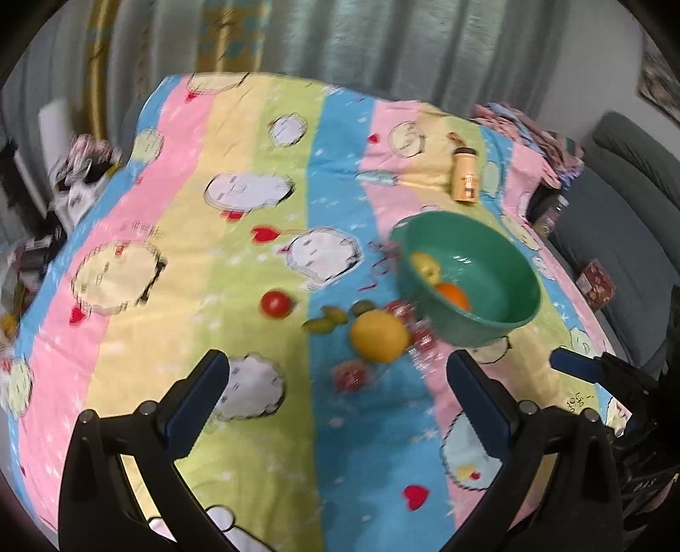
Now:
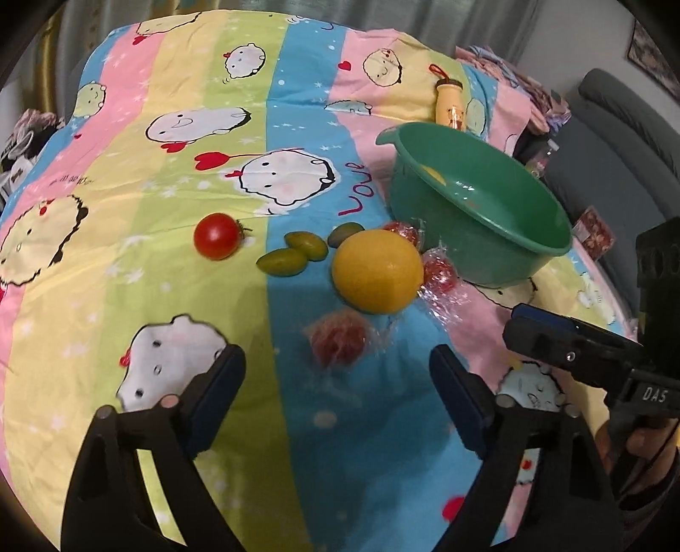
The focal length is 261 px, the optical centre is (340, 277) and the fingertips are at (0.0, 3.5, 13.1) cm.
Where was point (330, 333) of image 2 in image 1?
[346, 372]
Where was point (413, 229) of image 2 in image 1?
[408, 307]
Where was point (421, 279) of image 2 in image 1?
[409, 343]
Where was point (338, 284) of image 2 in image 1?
[353, 344]
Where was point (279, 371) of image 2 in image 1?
[312, 393]
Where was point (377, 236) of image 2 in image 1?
[380, 316]
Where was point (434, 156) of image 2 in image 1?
[440, 237]
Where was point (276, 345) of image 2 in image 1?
[312, 377]
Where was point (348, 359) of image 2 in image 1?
[355, 388]
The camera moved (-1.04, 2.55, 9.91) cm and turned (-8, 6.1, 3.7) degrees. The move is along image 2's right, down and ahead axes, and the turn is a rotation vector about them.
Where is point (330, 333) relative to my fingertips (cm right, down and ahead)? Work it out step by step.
Same point in image 1: (346, 372)
Lens distortion: small
With the camera's turn undone = (346, 372) rotated by (8, -6.1, -3.7) degrees = (323, 333)
Disparity in x = 323 - 330 = -7 px, too small to triangulate
Depth ≈ 12.9 cm
Right of the camera = (x - centre x) * depth / focal length = (330 - 340) * 12.9 / 261 = -0.5 cm
Down from the camera = (y - centre y) * depth / focal length = (333 - 277) * 12.9 / 261 = 2.8 cm
Offset = (right, down, depth) - fingertips = (-0.5, 2.8, 12.9) - (0.0, 3.5, 13.1) = (-0.5, -0.7, -0.2) cm
Would the fingertips close on that exact spot? yes
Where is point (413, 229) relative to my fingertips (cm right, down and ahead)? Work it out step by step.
Same point in image 1: (408, 307)
Lens distortion: small
With the camera's turn undone = (408, 307) rotated by (8, -6.1, -3.7) degrees = (379, 267)
Disparity in y = 267 - 229 = 38 px
Pixels from centre = 267 - 277 = -10 px
Depth = (focal length * move down - pixels from centre * move ahead) / disparity = (261 * 2.55 - (-10) * 9.91) / 38 = (665.55 - (-99.1)) / 38 = 764.65 / 38 = 20.1 cm
Right of the camera ≈ 5.8 cm
Down from the camera ≈ -3.9 cm
Offset = (right, down, depth) - fingertips = (5.8, -3.9, 20.1) - (0.0, 3.5, 13.1) = (5.8, -7.4, 7.0) cm
Would the fingertips close on that exact spot? no
